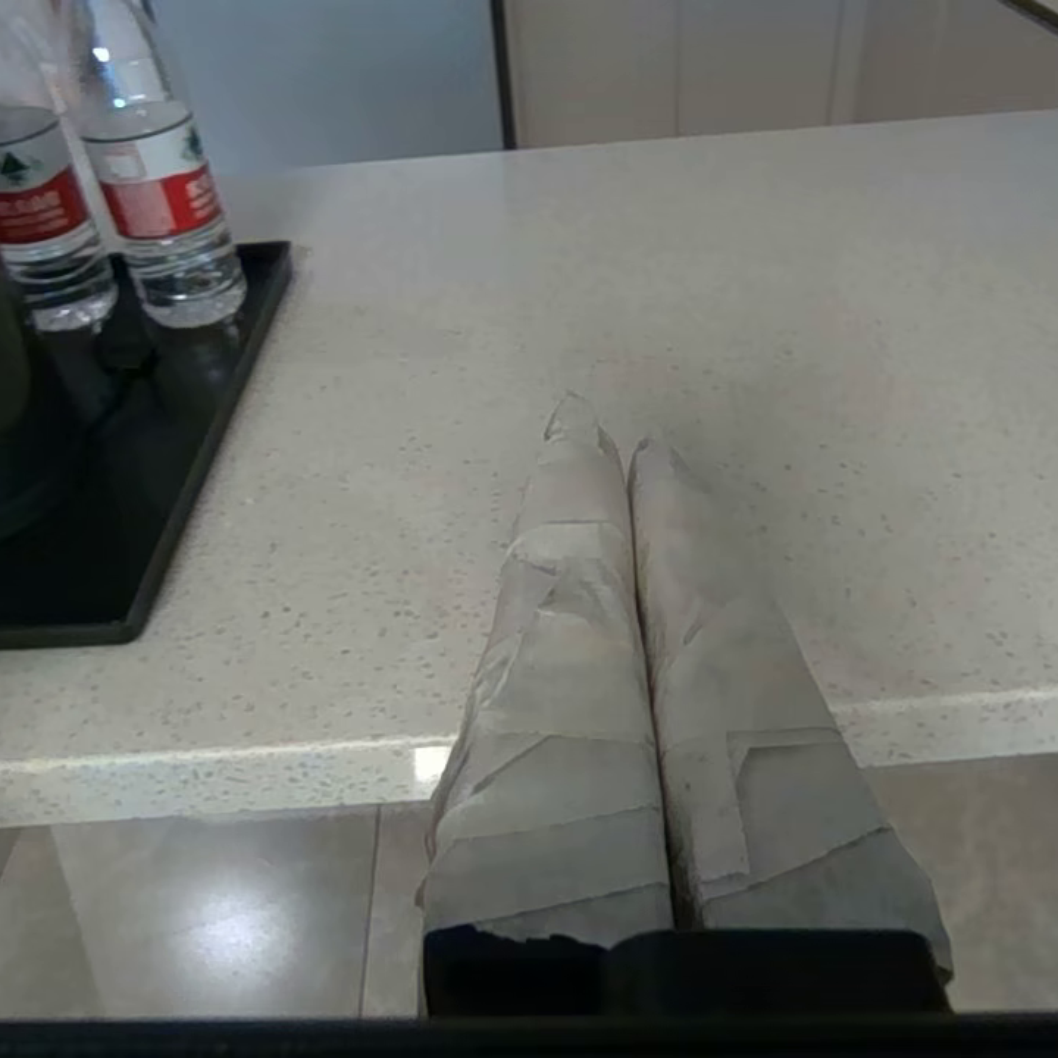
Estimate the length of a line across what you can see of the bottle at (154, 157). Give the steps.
True size ≈ 6.2 cm
Edges: (95, 180), (198, 141)
Size in the image = √((198 - 95)² + (180 - 141)²) = 110 px
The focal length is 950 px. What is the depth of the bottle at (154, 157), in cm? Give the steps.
Distance from the camera = focal length × true size / size in the image = 950 × 6.2 / 110 = 53.5 cm
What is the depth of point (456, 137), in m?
1.834
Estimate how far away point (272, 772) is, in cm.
36.0
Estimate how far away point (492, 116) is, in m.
1.813
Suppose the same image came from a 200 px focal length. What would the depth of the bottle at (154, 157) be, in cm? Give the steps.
Distance from the camera = focal length × true size / size in the image = 200 × 6.2 / 110 = 11.3 cm
